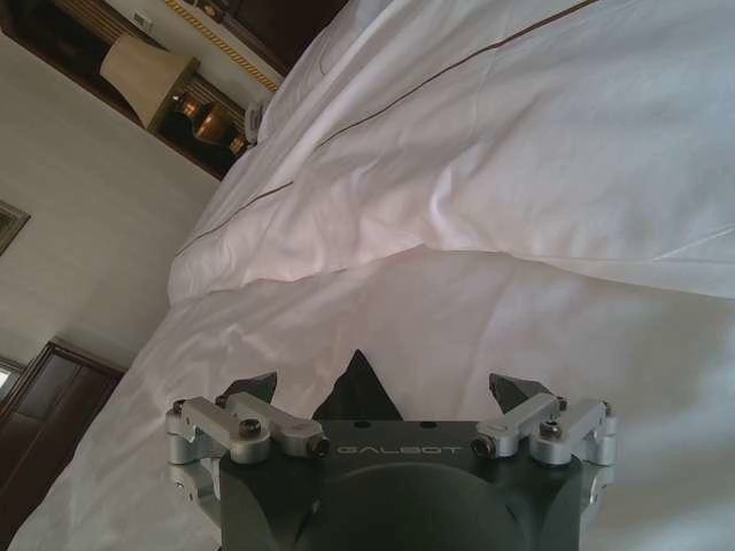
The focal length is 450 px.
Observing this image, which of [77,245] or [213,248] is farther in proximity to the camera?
[77,245]

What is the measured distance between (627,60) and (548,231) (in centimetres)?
9.9

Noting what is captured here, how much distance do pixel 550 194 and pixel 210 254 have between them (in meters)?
0.869

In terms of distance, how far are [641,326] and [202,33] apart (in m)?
2.308

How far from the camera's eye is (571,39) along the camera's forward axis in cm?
28.0

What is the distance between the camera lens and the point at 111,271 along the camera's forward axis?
3139mm

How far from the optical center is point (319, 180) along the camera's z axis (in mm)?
526

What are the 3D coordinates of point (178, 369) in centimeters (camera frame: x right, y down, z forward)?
(-33.9, 16.6, 82.4)

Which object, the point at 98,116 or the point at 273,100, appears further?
the point at 98,116

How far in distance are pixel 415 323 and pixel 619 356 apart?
16.0cm

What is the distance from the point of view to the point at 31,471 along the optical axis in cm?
247.1

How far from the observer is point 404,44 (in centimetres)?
52.4

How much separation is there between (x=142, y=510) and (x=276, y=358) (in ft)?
1.007

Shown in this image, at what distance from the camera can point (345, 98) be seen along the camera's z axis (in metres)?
0.605

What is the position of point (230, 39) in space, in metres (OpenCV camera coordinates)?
(-0.588, -1.059, 1.974)

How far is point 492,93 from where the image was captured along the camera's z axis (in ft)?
1.042

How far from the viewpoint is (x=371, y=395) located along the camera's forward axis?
34.2 centimetres

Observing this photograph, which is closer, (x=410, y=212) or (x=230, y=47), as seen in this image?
(x=410, y=212)

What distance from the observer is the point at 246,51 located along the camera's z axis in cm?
200.0

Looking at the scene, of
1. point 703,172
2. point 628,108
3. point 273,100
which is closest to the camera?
point 703,172

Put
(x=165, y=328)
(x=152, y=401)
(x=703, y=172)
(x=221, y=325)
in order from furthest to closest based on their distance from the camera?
1. (x=165, y=328)
2. (x=152, y=401)
3. (x=221, y=325)
4. (x=703, y=172)

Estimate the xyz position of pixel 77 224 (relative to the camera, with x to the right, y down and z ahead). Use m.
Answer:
(-1.949, -0.372, 3.044)

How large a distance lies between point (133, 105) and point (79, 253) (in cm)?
140.0
